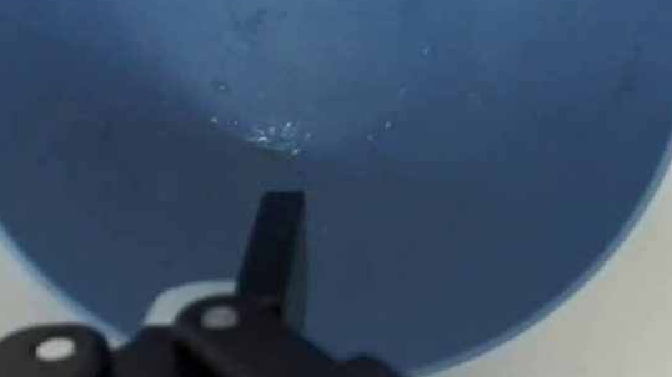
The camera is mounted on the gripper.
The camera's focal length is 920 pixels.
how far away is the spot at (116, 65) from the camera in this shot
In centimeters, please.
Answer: about 25.4 cm
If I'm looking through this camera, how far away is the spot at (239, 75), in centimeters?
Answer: about 26.9 cm
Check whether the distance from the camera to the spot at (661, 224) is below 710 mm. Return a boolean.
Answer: true
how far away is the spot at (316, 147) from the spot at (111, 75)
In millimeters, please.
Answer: about 64 mm
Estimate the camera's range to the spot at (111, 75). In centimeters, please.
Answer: about 25.2 cm
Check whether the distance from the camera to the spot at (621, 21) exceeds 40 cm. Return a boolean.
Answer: false
